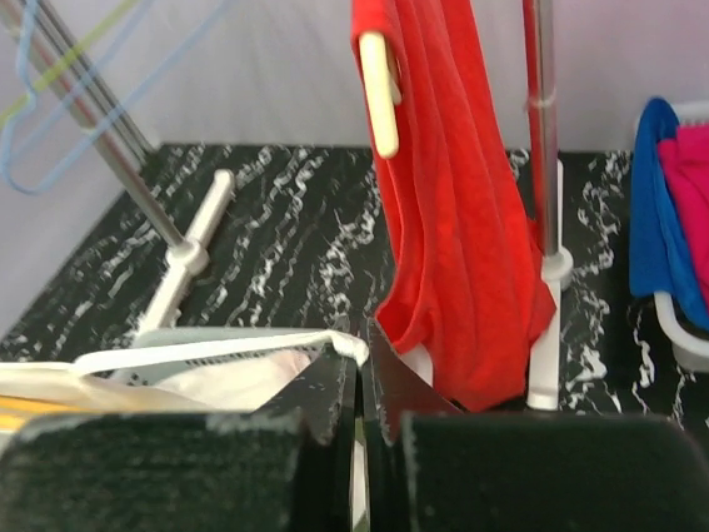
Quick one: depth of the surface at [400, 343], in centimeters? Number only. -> 39.4
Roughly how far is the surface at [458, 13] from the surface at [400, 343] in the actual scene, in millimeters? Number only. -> 262
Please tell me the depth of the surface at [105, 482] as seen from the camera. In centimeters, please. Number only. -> 3.1
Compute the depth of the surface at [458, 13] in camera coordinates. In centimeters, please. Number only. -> 37.4
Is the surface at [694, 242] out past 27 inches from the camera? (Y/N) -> N.
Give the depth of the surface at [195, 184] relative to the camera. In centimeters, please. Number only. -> 90.8
